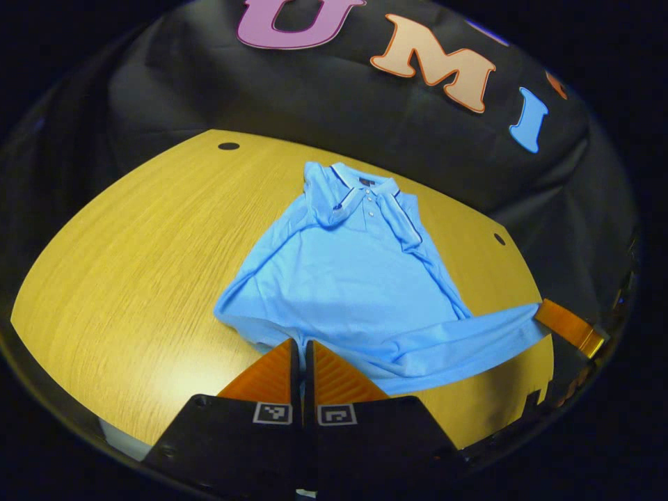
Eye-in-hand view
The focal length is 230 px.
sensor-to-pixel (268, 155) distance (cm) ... 45
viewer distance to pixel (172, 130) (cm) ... 43
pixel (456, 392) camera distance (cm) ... 20
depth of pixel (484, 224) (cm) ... 57
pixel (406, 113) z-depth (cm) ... 43
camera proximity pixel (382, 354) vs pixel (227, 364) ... pixel (227, 364)
